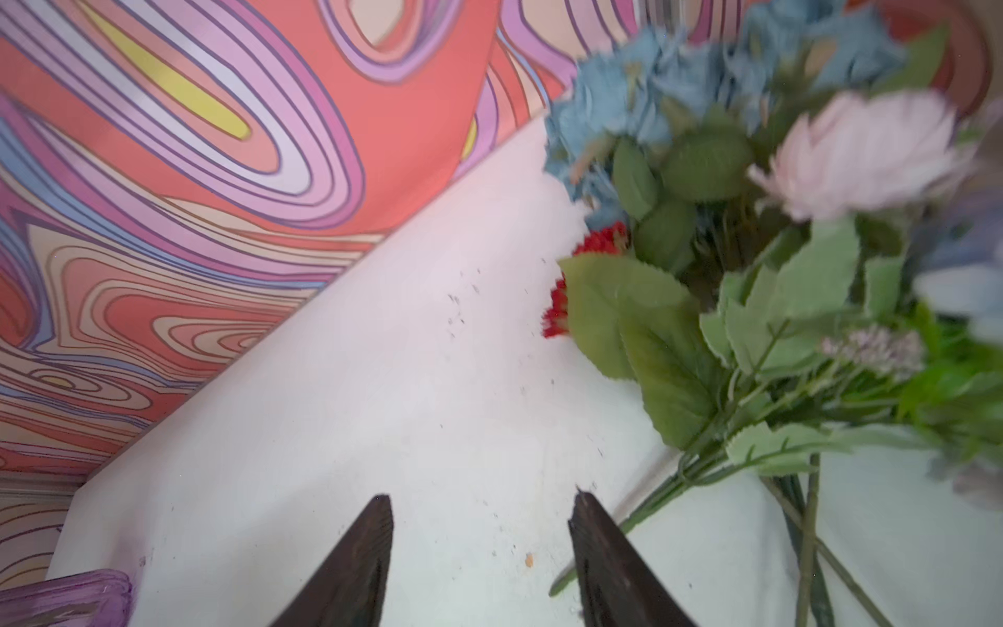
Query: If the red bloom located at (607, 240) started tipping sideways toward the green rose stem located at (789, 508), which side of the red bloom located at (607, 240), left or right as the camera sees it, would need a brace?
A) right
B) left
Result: A) right
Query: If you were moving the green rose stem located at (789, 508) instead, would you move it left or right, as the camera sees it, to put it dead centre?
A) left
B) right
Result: A) left
